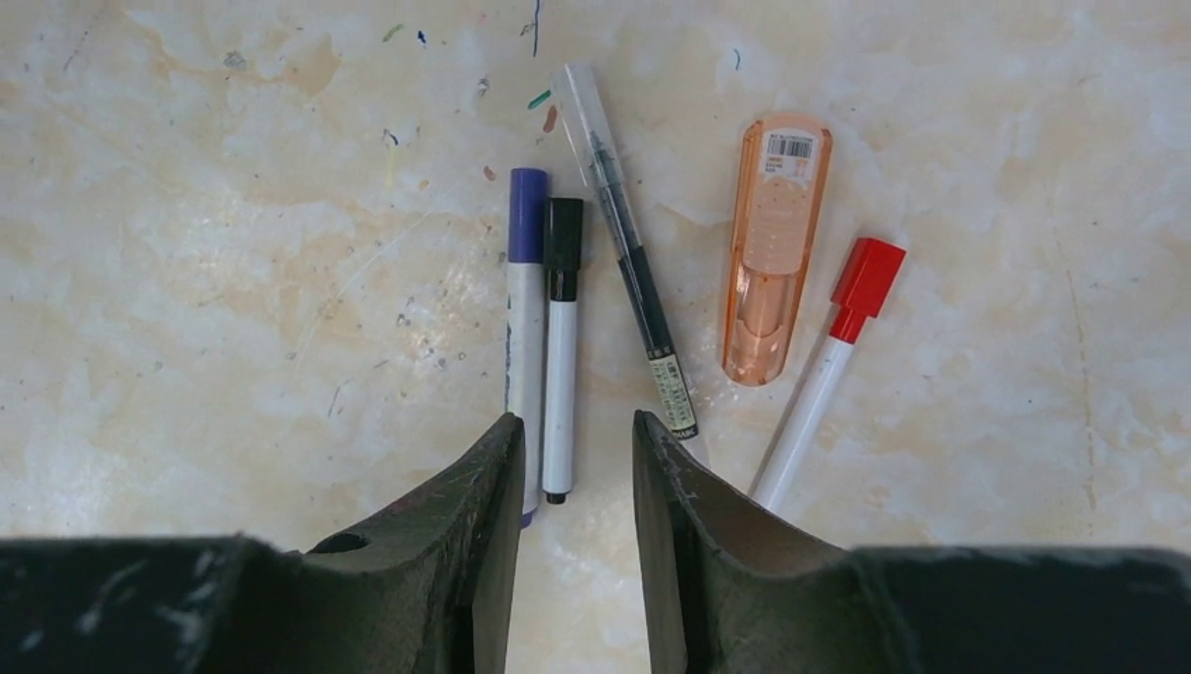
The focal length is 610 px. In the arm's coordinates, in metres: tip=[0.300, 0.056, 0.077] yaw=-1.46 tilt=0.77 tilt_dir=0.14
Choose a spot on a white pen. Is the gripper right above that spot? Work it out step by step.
White pen: pixel (563, 214)
Spot straight below the gripper: (588, 381)
Gap right in the picture ≈ -0.008 m
Gap up in the picture ≈ 0.055 m
Picture right, in the arm's axes = (cos(yaw), sin(yaw)) = (cos(-1.46), sin(-1.46)) = (0.111, -0.994)
Picture up, in the arm's axes = (-sin(yaw), cos(yaw)) = (0.994, 0.111)
Move = gap right × picture right + gap up × picture up = -0.008 × (0.111, -0.994) + 0.055 × (0.994, 0.111) = (0.054, 0.014) m
Goal = tip + move = (0.300, 0.056) + (0.054, 0.014) = (0.354, 0.070) m
Distance to move = √(0.054² + 0.014²) = 0.056 m
Lined up (within 0.02 m)? 0.056 ≥ 0.02, so no
